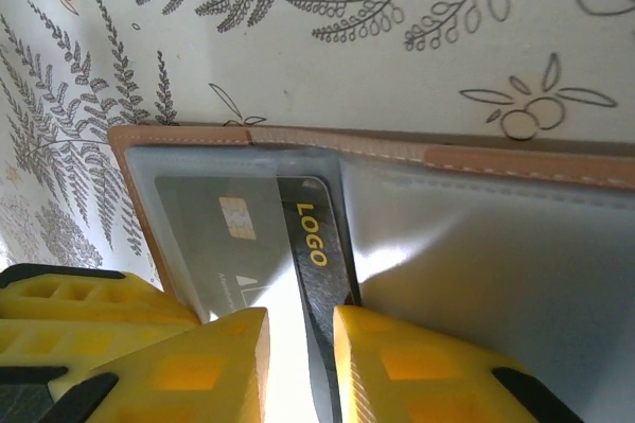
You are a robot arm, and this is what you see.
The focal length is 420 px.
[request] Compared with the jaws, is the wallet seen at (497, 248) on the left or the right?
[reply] right
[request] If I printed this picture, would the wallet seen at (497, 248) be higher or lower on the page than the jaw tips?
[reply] higher
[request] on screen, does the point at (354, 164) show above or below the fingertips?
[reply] above
